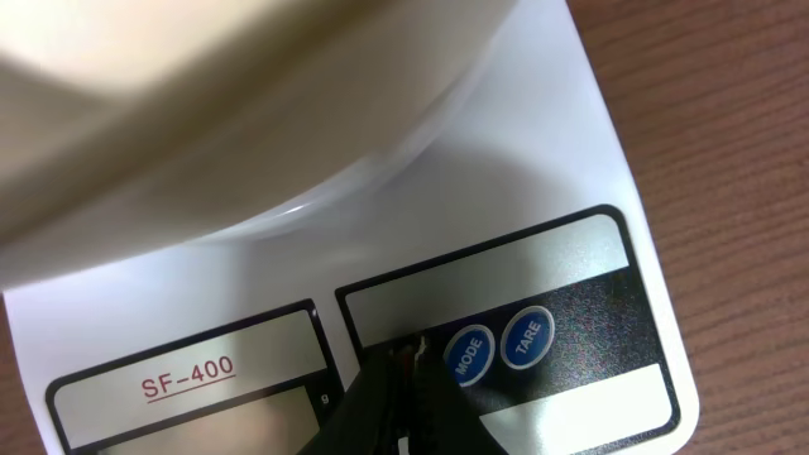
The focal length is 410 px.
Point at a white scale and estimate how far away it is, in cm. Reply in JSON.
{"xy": [190, 345], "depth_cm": 9.5}
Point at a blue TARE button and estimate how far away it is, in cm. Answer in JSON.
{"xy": [526, 341], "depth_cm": 9.3}
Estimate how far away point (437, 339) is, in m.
0.093
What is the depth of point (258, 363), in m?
0.094
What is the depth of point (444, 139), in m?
0.094
